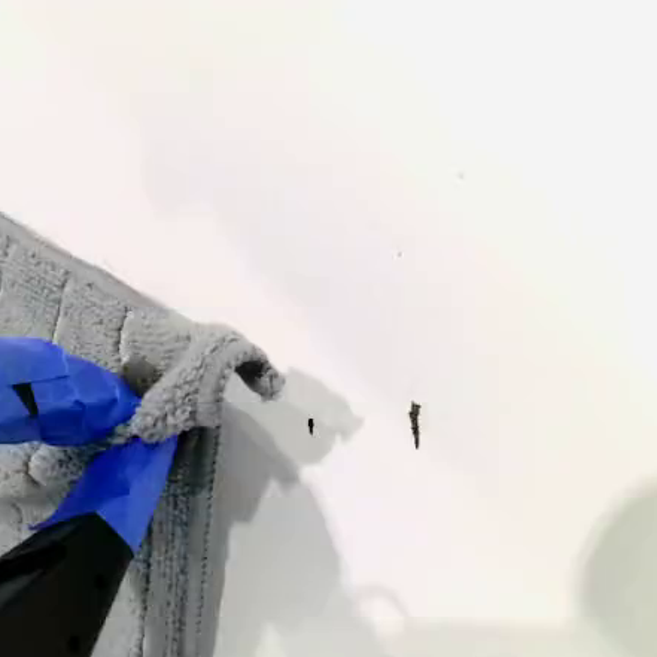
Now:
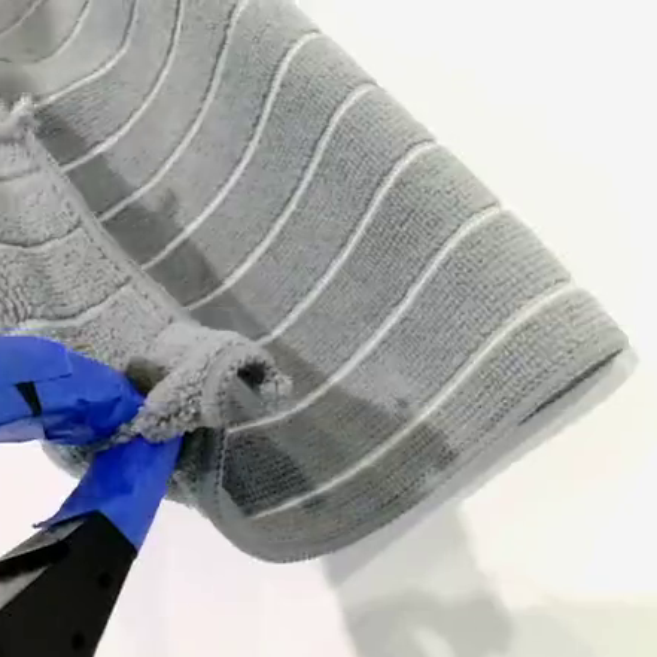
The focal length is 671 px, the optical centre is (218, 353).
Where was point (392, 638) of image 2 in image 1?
out of view
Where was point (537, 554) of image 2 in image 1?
out of view
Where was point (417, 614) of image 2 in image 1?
out of view
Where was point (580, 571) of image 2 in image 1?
out of view
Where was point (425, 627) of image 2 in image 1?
out of view
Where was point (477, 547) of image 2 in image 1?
out of view
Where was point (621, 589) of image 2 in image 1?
out of view
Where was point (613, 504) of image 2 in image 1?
out of view
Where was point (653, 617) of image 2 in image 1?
out of view
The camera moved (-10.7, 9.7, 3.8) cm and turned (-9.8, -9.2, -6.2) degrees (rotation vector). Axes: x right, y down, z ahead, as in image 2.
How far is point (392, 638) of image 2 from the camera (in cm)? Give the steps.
Same point in image 1: out of view, so can't triangulate
Depth by eye ≈ 17.6 cm
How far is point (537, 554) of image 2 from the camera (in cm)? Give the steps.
Same point in image 1: out of view, so can't triangulate
Depth by eye ≈ 16.3 cm
